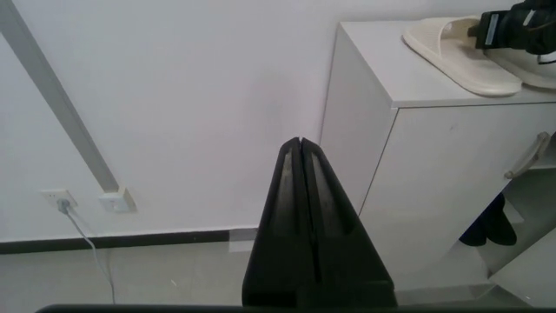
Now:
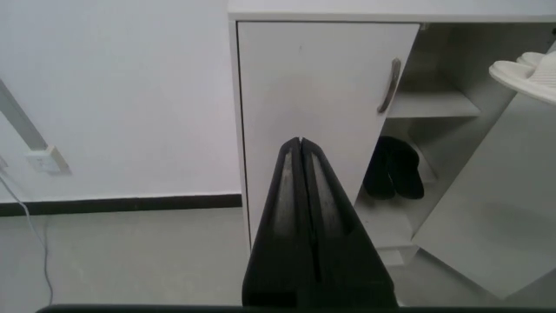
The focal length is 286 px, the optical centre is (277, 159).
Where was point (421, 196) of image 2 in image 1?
[514, 242]
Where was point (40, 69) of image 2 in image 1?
[126, 120]
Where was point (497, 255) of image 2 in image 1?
out of view
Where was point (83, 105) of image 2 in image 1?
[162, 150]
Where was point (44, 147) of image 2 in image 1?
[116, 189]
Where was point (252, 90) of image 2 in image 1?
[393, 167]
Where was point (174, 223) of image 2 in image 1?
[235, 256]
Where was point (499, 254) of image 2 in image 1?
out of view
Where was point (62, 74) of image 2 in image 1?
[146, 123]
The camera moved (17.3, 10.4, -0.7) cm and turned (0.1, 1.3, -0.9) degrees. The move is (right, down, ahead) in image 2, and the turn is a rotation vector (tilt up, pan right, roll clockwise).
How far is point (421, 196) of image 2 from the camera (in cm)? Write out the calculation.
In image 1: (514, 242)
Lens distortion: small
Without the rotation = (514, 242) rotated by (-0.1, -1.3, 0.9) degrees = (502, 245)
Shift in x = 502 − 421 = 81 px
Pixels from centre = 502 − 277 = 225 px
Depth = (focal length × move right − pixels from centre × move ahead) / shift = (286 × 17.3 − 225 × (-0.7)) / 81 = (4947.8 − (-157.5)) / 81 = 5105.3 / 81 = 63.0 cm
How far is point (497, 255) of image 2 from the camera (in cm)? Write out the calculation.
In image 1: out of view, so can't triangulate
Depth by eye ≈ 61.9 cm
